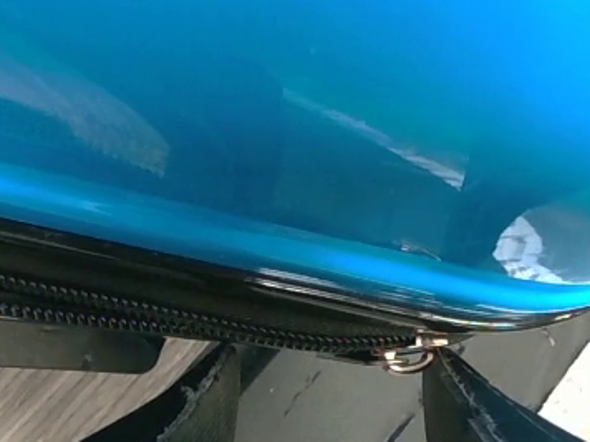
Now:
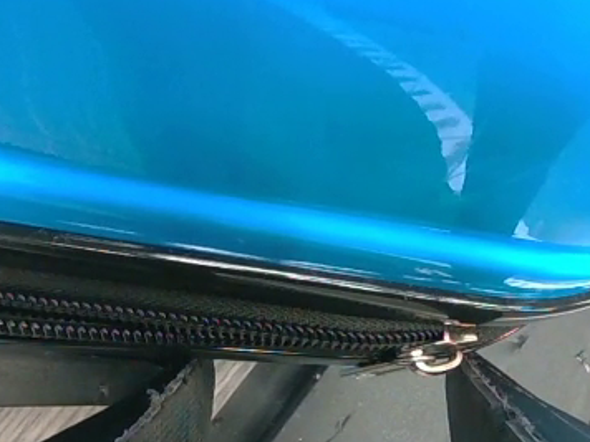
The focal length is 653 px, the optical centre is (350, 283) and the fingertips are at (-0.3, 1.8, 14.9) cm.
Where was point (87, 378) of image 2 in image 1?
[72, 346]
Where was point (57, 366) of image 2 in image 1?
[44, 333]
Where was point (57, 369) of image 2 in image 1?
[44, 336]
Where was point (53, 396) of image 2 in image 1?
[42, 361]
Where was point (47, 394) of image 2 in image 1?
[36, 359]
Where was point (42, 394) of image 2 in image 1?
[31, 359]
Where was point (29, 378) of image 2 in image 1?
[18, 342]
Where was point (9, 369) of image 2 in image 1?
out of view
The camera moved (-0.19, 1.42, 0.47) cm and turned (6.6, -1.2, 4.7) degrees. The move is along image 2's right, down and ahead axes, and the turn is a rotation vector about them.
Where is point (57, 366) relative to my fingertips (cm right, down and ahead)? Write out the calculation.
In image 1: (44, 333)
Lens distortion: small
Without the rotation = (44, 333) rotated by (-6.6, 1.2, -4.7) degrees = (64, 434)
Shift in y = 434 - 366 = 68 px
Pixels from centre = 434 - 283 = 151 px
Depth = (focal length × move down - pixels from centre × move ahead) / shift = (653 × 1.42 - 151 × 0.47) / 68 = (927.26 - 70.97) / 68 = 856.29 / 68 = 12.6 cm
Right of the camera = (x - centre x) × depth / focal length = (57 - 350) × 12.6 / 653 = -5.7 cm
Down from the camera = (y - centre y) × depth / focal length = (366 - 283) × 12.6 / 653 = 1.6 cm
From the fingertips = (right, down, depth) - fingertips = (-5.7, 1.6, 12.6) - (-0.3, 1.8, 14.9) = (-5.4, -0.2, -2.3) cm
If I closed now, would that point be between the fingertips? no
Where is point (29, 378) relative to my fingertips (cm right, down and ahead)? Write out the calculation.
In image 1: (18, 342)
Lens distortion: small
Without the rotation = (18, 342) rotated by (-6.6, 1.2, -4.7) degrees = (38, 445)
Shift in y = 445 - 378 = 67 px
Pixels from centre = 445 - 283 = 162 px
Depth = (focal length × move down - pixels from centre × move ahead) / shift = (653 × 1.42 - 162 × 0.47) / 67 = (927.26 - 76.14) / 67 = 851.12 / 67 = 12.7 cm
Right of the camera = (x - centre x) × depth / focal length = (29 - 350) × 12.7 / 653 = -6.2 cm
Down from the camera = (y - centre y) × depth / focal length = (378 - 283) × 12.7 / 653 = 1.8 cm
From the fingertips = (right, down, depth) - fingertips = (-6.2, 1.8, 12.7) - (-0.3, 1.8, 14.9) = (-5.9, 0.0, -2.2) cm
If I closed now, would that point be between the fingertips? no
